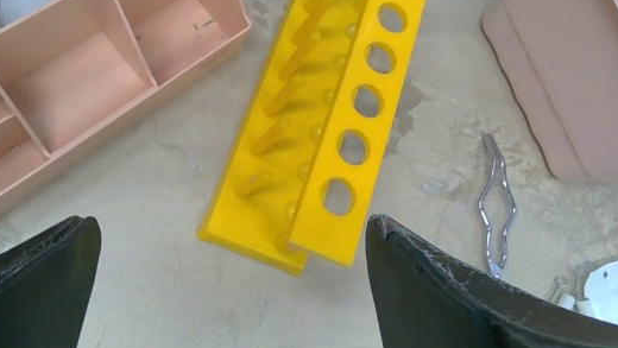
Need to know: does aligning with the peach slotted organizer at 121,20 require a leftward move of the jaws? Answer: yes
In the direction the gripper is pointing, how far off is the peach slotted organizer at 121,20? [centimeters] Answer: 17.5
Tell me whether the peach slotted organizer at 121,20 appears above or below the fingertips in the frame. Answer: above
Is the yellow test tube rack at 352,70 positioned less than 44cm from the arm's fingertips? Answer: yes
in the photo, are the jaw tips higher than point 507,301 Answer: yes
